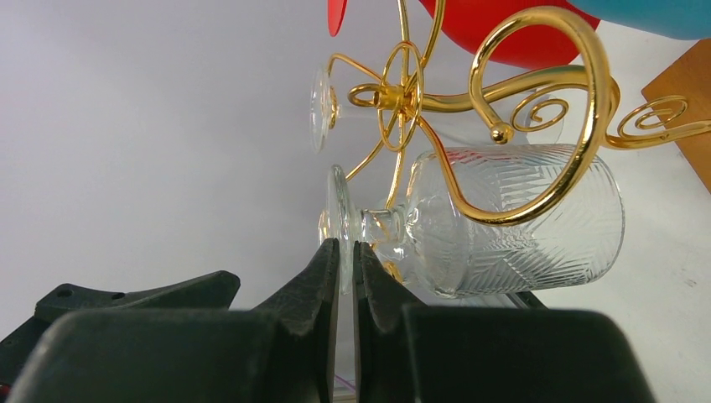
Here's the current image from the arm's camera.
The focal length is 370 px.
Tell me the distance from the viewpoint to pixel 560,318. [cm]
Depth: 3.3 centimeters.
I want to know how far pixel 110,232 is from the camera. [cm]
About 51.5 centimeters.
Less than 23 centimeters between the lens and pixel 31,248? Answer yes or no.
no
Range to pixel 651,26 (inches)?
6.7 inches.
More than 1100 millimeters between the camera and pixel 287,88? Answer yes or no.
no
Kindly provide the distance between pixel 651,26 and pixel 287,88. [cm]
Approximately 39.8 centimeters.
